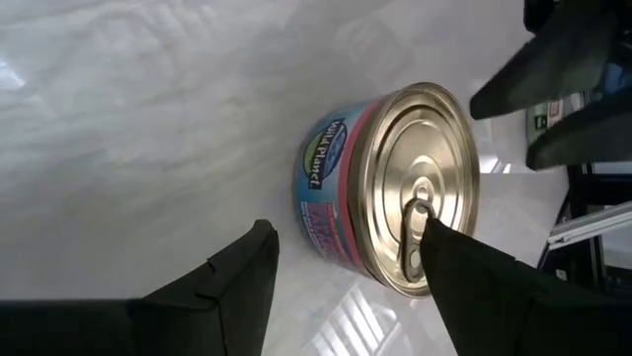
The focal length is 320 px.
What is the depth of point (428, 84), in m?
0.130
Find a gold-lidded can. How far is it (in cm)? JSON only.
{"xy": [396, 157], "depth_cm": 11.9}
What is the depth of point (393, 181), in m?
0.118
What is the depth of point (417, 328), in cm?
21.2
